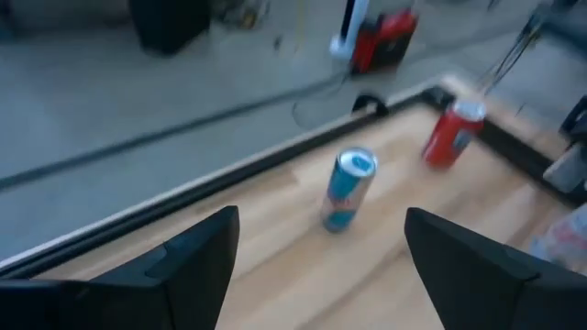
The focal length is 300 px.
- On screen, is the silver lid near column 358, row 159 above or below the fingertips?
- above
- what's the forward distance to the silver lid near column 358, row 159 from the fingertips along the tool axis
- 24.7 centimetres
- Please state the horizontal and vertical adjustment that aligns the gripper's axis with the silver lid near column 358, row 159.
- 6.4 centimetres to the right, 5.9 centimetres down
